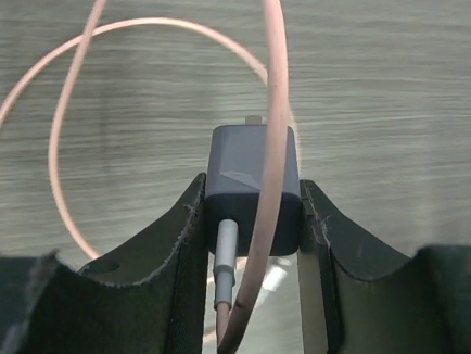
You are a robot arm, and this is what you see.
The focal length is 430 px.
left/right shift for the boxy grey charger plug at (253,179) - left: 0.1 cm
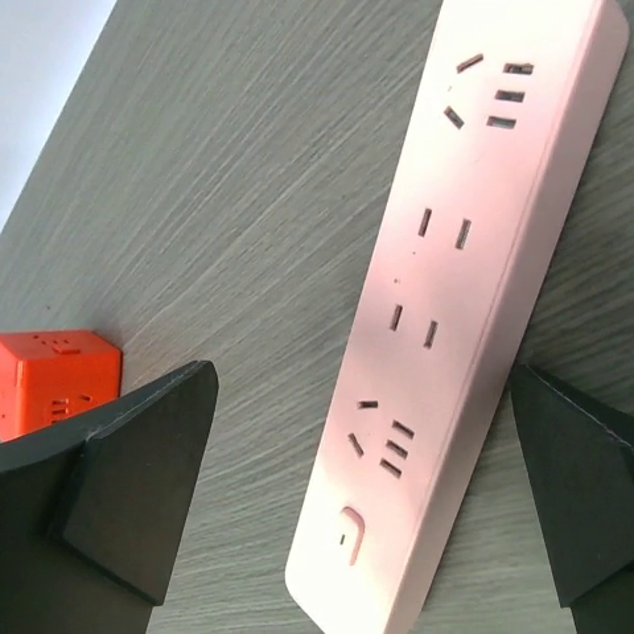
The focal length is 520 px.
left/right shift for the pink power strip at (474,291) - right: 2.9 cm
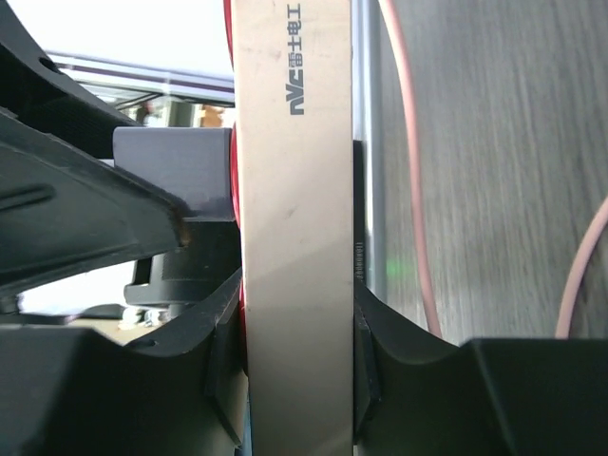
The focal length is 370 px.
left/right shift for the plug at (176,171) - left: 3.7 cm
